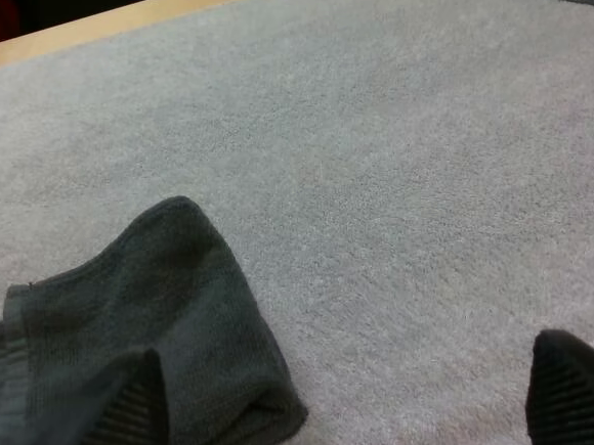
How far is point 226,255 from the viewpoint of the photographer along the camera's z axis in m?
0.37

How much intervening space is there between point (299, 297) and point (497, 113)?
0.726 ft

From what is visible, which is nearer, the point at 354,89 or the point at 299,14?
the point at 354,89

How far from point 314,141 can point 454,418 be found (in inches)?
9.68

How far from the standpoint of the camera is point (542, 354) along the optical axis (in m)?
0.09

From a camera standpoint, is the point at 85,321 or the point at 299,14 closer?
the point at 85,321

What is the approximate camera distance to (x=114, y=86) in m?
0.58

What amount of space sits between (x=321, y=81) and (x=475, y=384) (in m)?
0.30

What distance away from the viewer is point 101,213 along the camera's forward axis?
1.557 ft

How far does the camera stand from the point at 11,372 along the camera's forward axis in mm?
360

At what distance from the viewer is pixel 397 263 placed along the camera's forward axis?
400 mm

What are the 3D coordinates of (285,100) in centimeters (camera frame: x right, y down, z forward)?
(-1.0, -10.4, 53.3)

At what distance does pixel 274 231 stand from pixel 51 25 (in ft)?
3.21

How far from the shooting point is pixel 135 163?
0.51m

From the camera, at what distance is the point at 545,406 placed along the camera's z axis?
9.3 cm

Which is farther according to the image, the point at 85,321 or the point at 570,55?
the point at 570,55

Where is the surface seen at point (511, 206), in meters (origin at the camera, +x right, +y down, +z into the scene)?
(0.145, -0.011, 0.418)
